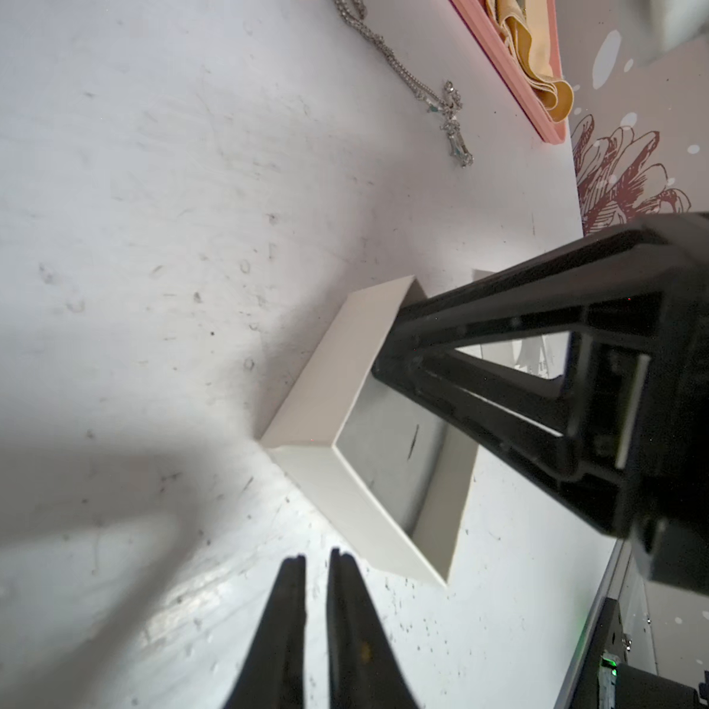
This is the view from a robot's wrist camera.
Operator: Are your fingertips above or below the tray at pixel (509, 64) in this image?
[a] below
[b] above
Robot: [a] below
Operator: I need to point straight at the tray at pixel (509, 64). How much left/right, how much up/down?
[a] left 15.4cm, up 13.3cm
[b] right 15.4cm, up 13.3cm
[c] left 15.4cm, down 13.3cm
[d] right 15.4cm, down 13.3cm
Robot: [b] right 15.4cm, up 13.3cm
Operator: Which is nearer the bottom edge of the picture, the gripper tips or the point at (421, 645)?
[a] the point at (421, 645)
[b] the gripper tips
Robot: [a] the point at (421, 645)
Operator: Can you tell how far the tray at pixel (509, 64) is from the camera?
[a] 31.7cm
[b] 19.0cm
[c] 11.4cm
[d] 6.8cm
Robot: [a] 31.7cm
